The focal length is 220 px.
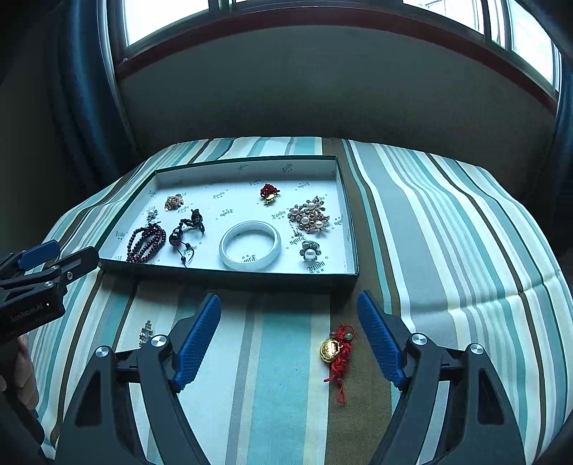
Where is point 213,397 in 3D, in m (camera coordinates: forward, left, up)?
(0.139, 0.062, -0.130)

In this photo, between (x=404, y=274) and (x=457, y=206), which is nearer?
(x=404, y=274)

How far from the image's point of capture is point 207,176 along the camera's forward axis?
0.35 meters

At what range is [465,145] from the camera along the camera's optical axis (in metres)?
0.58

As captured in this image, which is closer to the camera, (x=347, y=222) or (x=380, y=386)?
(x=380, y=386)

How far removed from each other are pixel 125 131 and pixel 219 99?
0.47 meters

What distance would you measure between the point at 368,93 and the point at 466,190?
1.502 feet

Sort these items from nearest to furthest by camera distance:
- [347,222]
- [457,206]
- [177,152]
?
[347,222], [457,206], [177,152]

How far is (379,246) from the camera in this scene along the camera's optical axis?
9.29 inches

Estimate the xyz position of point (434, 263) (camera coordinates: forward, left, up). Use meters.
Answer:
(0.211, -0.166, -0.026)

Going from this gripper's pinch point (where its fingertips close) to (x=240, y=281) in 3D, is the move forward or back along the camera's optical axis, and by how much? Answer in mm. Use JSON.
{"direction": "forward", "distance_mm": 63}

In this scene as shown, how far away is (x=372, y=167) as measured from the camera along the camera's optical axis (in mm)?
391

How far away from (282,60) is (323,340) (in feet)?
2.44

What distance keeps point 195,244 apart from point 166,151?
468 mm

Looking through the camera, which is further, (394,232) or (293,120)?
(293,120)

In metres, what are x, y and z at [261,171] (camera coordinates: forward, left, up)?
(0.340, 0.043, 0.110)

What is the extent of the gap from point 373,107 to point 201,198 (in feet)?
2.05

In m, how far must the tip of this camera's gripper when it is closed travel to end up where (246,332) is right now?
0.08

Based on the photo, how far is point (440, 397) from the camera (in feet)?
0.38

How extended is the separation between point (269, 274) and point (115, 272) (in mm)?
219

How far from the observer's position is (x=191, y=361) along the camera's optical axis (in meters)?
0.07

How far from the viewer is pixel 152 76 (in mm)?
554

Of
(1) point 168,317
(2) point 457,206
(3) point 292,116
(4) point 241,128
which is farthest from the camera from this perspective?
(4) point 241,128

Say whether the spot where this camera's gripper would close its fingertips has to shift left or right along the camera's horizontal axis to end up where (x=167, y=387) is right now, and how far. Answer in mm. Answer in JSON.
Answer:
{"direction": "left", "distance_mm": 39}

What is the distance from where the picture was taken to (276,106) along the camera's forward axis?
65.0 cm

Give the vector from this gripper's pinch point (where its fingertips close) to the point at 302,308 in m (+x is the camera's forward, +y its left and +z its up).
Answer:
(0.064, -0.011, -0.026)

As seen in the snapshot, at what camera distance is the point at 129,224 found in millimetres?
290
